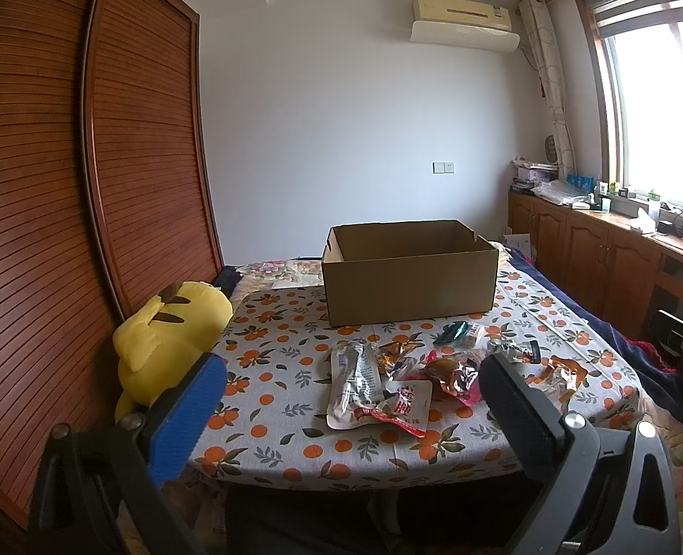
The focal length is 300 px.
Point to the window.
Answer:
[674, 110]

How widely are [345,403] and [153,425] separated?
0.306 meters

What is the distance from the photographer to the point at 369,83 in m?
1.872

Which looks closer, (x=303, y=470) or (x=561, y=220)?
(x=303, y=470)

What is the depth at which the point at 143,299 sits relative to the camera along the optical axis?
0.770 meters

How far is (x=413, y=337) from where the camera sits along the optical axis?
1.562 ft

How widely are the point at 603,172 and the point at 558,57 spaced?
0.957 m

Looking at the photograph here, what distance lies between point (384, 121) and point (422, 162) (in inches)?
16.66

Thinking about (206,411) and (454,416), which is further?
(454,416)

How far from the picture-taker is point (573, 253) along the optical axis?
1440 mm

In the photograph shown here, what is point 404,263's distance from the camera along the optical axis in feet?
1.558

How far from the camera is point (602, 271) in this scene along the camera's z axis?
118.0 cm

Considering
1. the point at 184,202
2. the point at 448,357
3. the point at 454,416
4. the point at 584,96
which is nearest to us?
the point at 454,416

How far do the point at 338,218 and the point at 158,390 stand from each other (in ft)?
6.235

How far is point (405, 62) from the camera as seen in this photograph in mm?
1796

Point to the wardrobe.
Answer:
(86, 218)

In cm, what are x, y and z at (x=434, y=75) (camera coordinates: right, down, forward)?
(68.9, -152.6, 183.3)

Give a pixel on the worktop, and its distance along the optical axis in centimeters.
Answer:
(277, 406), 36.2 centimeters

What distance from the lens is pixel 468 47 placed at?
1709 mm

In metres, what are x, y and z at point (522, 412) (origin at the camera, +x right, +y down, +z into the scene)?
(0.055, 0.042, 0.074)
